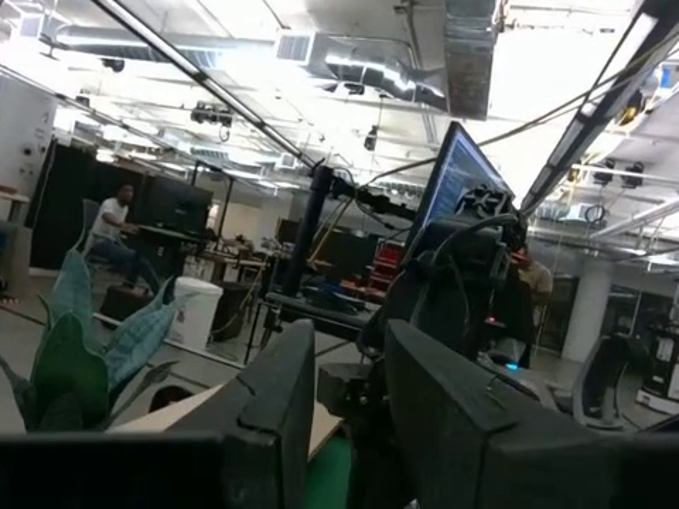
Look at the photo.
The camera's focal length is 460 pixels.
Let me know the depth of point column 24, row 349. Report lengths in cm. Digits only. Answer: 302.0
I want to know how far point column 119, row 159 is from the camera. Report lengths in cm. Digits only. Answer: 544.0
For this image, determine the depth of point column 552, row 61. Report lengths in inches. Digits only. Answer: 138.9
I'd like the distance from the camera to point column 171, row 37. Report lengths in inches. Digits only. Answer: 168.8
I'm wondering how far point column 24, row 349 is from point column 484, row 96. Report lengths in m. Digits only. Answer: 4.016
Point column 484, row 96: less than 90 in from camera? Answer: no
